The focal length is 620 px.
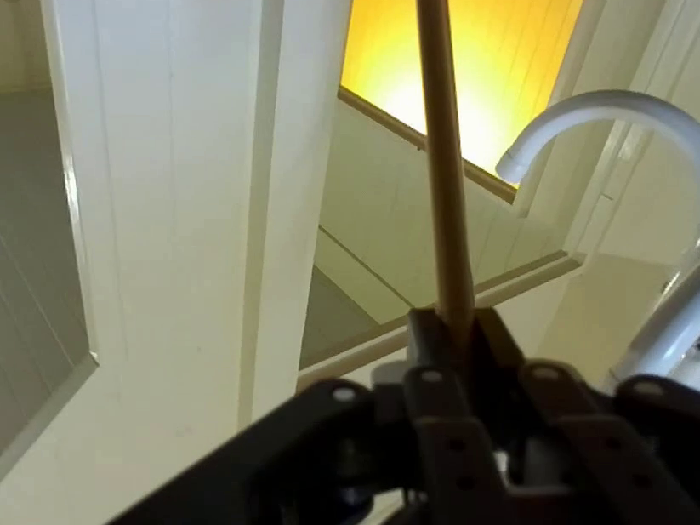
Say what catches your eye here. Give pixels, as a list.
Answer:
- clothing hanger [442, 156]

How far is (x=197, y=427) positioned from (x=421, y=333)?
31.49 inches

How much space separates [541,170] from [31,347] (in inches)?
58.99

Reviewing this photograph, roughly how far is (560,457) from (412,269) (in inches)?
69.32

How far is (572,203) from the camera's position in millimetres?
1391

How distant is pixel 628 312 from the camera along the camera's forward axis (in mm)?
1353

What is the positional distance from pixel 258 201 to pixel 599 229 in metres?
0.901

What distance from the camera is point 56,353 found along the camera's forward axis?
1822 millimetres

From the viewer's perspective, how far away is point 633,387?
0.120 meters

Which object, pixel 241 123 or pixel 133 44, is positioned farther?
pixel 241 123

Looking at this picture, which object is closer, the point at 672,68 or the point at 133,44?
the point at 133,44

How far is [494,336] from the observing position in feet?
0.480

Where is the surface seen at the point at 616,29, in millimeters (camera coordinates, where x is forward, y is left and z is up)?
(1242, -525, 460)

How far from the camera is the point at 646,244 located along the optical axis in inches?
50.48

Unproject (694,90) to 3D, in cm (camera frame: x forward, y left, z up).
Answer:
(112.9, -61.7, 30.8)

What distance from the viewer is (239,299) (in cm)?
80.4

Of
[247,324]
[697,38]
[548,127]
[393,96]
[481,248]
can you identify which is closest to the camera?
[548,127]

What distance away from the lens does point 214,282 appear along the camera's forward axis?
763 mm
